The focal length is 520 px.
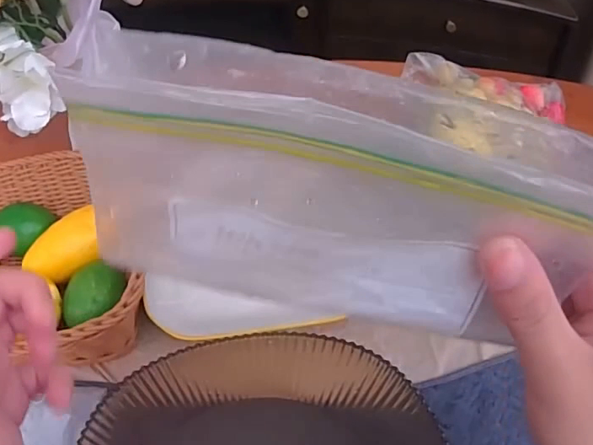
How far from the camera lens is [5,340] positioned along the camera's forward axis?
200 millimetres

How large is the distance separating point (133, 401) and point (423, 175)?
11.14 inches

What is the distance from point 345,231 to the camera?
0.16 m

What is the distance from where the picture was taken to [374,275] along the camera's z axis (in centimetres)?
17.9

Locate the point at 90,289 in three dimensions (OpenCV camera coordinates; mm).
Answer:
(-166, 52, 394)

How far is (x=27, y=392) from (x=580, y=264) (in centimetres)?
23.3

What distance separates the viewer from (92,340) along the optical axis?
0.35 m

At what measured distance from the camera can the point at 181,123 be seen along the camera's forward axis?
5.55 inches

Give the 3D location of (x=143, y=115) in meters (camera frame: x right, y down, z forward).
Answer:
(-0.042, -0.031, 0.140)

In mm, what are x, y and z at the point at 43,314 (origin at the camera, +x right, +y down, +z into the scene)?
(-102, 35, 189)

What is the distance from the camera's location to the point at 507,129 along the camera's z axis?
0.13m

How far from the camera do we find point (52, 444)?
0.35m

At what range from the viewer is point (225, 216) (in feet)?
0.55

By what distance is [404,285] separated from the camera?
18.2 cm
